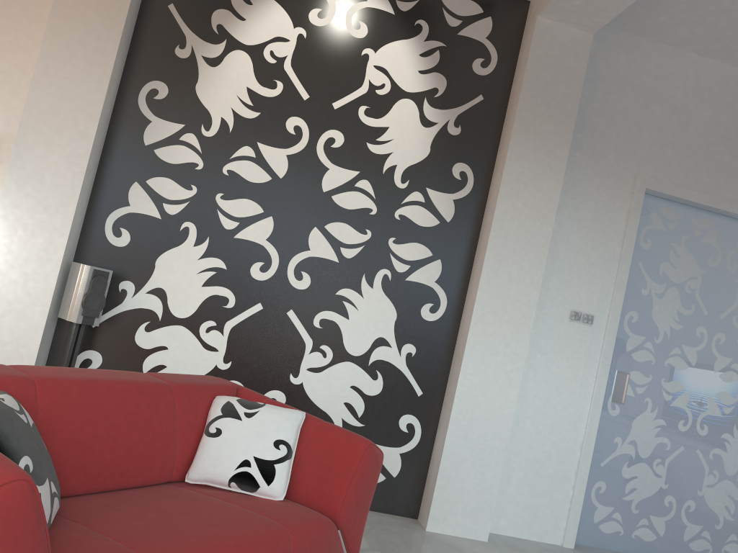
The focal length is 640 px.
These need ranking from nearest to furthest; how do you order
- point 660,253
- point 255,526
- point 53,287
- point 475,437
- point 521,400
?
point 255,526 → point 53,287 → point 475,437 → point 521,400 → point 660,253

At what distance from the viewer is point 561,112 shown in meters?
4.10

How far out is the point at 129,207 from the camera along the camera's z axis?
12.6 feet

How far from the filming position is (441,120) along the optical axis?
164 inches

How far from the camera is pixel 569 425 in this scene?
4253 millimetres

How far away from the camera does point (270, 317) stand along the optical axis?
13.0 feet

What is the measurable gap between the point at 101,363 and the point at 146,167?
1.20m

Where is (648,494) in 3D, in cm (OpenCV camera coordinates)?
(193, 151, 443)

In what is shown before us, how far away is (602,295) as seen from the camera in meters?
4.32

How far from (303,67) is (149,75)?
94 centimetres

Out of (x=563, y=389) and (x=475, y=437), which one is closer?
(x=475, y=437)

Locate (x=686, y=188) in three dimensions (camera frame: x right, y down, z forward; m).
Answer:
(2.20, -0.61, 4.43)

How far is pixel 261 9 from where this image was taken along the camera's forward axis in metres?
4.01

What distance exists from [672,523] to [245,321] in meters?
3.25

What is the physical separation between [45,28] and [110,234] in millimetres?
1200

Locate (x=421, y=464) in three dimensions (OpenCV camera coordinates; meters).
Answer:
(0.34, 1.20, 4.08)

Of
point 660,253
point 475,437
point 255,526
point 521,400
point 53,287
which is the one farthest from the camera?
point 660,253

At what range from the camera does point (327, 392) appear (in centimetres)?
399

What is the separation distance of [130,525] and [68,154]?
2414mm

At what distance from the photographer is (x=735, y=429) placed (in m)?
4.56

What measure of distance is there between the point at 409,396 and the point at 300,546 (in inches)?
75.8

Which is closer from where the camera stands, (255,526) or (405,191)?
(255,526)

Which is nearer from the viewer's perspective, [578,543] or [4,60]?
[4,60]
